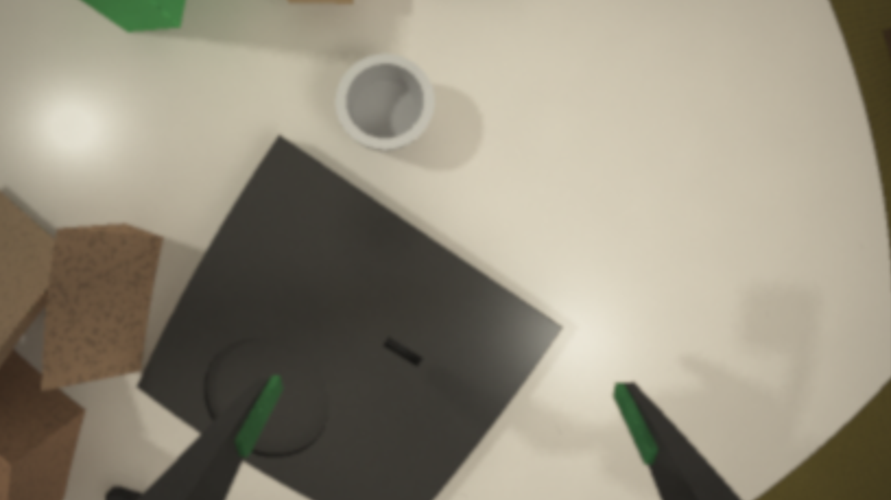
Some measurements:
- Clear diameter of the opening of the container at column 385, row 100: 2.7 cm
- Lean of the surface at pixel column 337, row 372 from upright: 89°
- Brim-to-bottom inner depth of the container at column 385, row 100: 1.8 cm
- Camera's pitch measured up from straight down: 9°
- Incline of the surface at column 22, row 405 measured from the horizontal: 90°
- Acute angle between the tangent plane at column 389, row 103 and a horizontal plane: 0°
